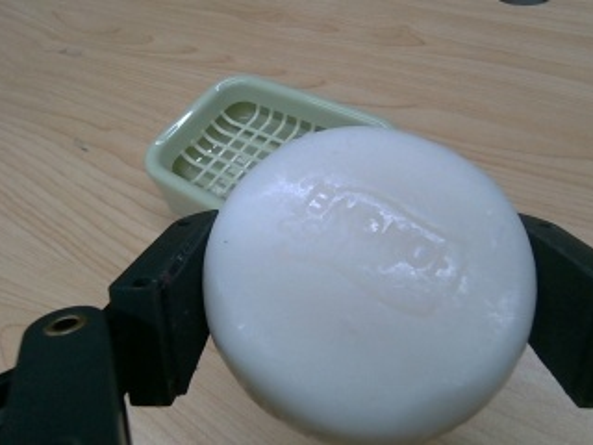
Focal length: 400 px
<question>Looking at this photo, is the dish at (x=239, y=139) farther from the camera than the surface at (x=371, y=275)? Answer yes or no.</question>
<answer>Yes.</answer>
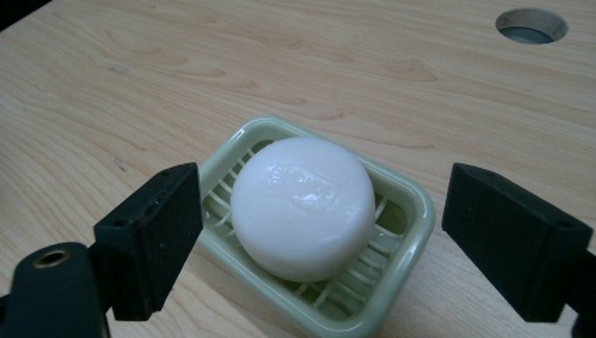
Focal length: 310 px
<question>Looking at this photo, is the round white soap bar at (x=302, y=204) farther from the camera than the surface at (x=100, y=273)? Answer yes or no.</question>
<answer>Yes.</answer>
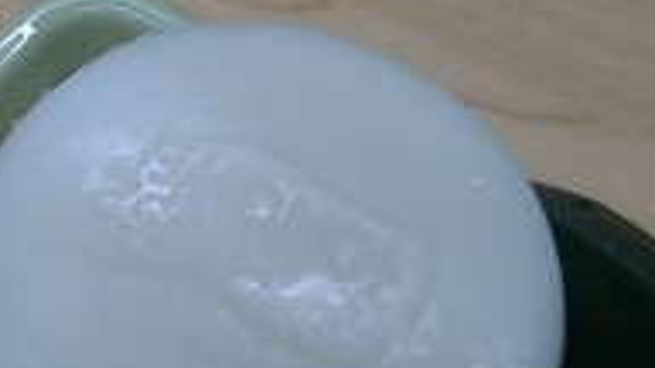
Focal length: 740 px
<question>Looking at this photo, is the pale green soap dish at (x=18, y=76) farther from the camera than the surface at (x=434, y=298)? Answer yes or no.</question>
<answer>Yes.</answer>
